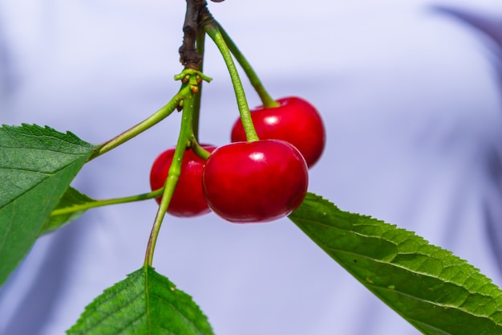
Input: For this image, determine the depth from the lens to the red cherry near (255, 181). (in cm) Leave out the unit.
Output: 22.2
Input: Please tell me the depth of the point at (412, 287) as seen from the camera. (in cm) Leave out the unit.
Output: 24.7
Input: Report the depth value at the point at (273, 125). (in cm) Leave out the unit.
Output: 25.8
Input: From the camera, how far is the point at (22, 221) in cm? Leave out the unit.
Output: 21.2
